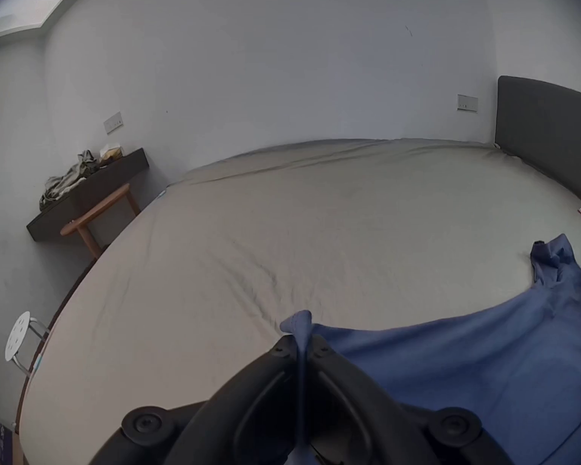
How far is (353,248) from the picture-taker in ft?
1.250

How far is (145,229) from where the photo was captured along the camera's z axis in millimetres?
630

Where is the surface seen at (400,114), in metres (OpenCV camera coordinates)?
(0.586, -0.654, 0.959)

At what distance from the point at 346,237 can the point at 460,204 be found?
13.48 inches

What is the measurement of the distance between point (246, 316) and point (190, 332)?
94 millimetres

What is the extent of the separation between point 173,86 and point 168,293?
115.0cm

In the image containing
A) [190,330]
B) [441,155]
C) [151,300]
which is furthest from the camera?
[441,155]

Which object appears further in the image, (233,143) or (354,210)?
(233,143)

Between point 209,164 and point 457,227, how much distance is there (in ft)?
3.958

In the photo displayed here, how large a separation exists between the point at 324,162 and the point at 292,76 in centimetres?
53.5

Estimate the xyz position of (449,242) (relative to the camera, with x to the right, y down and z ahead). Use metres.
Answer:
(0.308, 0.016, 0.341)

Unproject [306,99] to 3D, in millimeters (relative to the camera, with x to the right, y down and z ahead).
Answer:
(74, -680, 966)

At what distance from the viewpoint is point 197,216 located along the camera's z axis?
616 mm

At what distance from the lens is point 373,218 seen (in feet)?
1.479

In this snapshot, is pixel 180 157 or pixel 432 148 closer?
pixel 432 148

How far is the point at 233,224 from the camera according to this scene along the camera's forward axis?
0.533 meters

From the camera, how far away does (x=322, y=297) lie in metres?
0.304

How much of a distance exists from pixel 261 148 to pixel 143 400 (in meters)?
1.160

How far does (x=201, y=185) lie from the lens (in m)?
0.868

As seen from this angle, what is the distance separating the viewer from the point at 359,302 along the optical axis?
0.285 metres

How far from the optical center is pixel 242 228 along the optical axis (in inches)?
19.98

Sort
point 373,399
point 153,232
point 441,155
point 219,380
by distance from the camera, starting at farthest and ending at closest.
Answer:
point 441,155, point 153,232, point 219,380, point 373,399

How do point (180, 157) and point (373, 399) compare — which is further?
point (180, 157)
